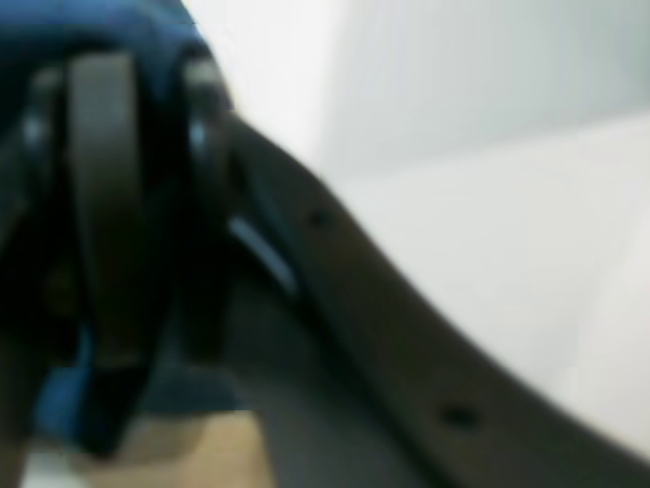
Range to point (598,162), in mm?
342 mm, roughly.
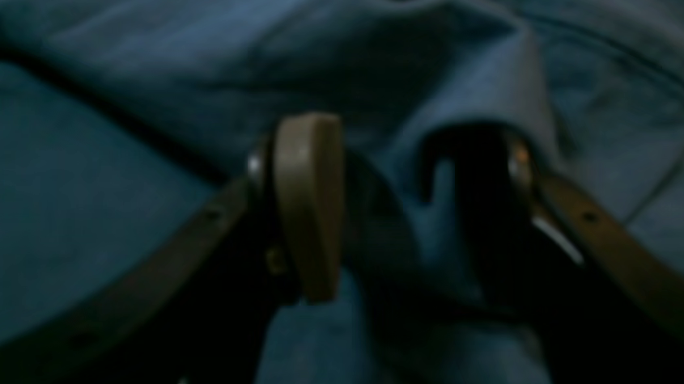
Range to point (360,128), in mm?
117 mm, roughly.
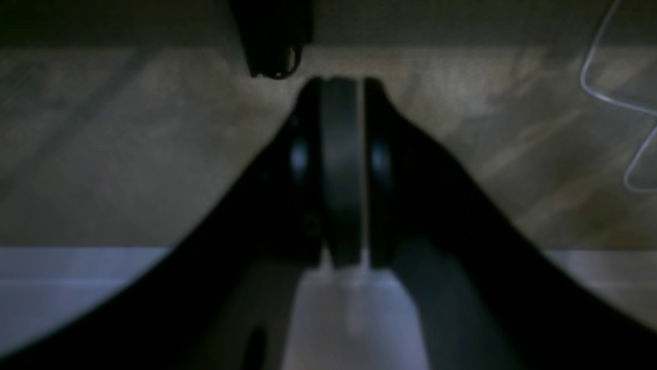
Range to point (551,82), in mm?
764 mm, roughly.
